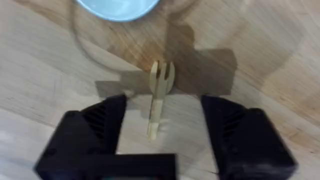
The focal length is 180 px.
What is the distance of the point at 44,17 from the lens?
0.518ft

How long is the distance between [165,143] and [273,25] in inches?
7.30

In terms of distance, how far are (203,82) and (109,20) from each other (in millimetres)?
110

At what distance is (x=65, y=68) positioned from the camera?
18.6cm

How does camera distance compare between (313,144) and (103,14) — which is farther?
(313,144)

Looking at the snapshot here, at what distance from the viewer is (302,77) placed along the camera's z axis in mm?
190

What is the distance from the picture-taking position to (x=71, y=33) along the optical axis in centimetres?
16.6

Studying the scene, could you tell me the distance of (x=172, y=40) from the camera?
16.9 cm

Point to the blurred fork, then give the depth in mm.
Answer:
(159,97), 199 mm

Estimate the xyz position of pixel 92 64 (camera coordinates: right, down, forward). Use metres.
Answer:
(-0.070, -0.023, 0.183)

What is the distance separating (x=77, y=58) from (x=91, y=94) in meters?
0.045

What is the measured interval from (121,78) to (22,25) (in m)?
0.098

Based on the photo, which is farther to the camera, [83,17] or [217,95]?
[217,95]

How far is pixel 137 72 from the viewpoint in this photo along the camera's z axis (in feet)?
0.617

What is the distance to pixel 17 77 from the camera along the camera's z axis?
193 millimetres

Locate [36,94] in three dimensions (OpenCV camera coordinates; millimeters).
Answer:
(-141, 8, 205)

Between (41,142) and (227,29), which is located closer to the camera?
(227,29)

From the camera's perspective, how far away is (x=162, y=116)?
22.3cm
